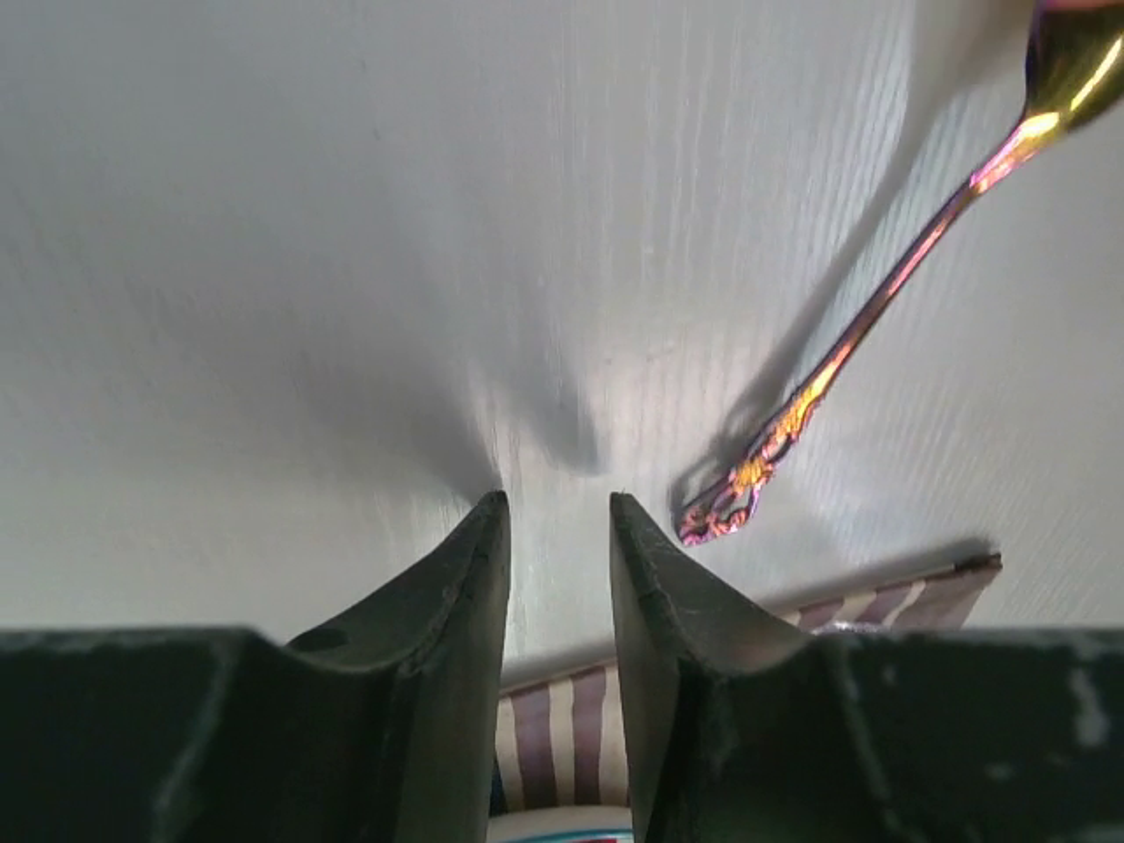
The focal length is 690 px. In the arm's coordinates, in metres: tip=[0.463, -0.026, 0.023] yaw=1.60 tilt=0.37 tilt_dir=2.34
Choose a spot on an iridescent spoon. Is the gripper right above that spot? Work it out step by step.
Iridescent spoon: at (1075, 62)
Where the gripper would land: (551, 494)
Error right in the image ≈ 0.089 m
Error up in the image ≈ 0.084 m
Image right, in the arm's axes = (cos(yaw), sin(yaw)) = (cos(1.60), sin(1.60)) = (-0.029, 1.000)
Image up, in the arm's axes = (-sin(yaw), cos(yaw)) = (-1.000, -0.029)
Move = error right × image right + error up × image up = 0.089 × (-0.029, 1.000) + 0.084 × (-1.000, -0.029) = (-0.087, 0.087) m
Target = tip + move = (0.463, -0.026) + (-0.087, 0.087) = (0.376, 0.061) m
Length of the move = √((-0.087)² + 0.087²) = 0.123 m
Lined up (within 0.02 m)? 0.123 ≥ 0.02, so no
